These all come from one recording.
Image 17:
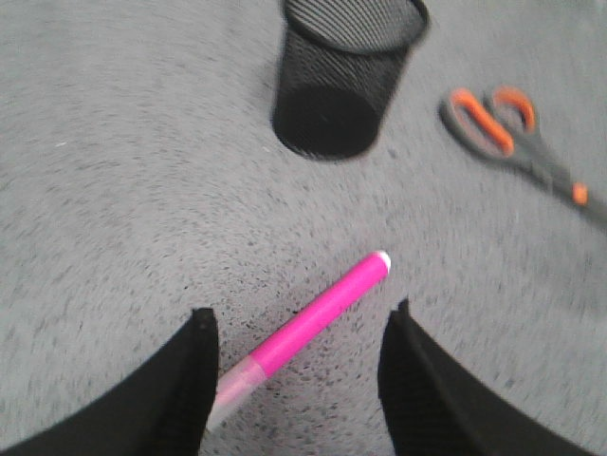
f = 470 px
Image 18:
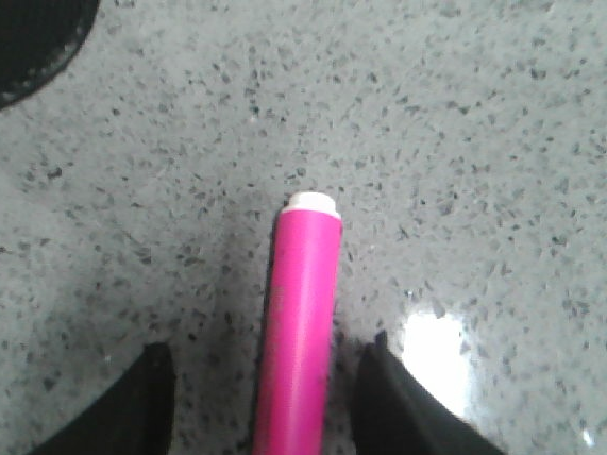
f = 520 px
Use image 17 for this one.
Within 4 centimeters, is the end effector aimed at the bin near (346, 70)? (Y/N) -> N
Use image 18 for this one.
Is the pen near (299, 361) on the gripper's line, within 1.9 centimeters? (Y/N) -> Y
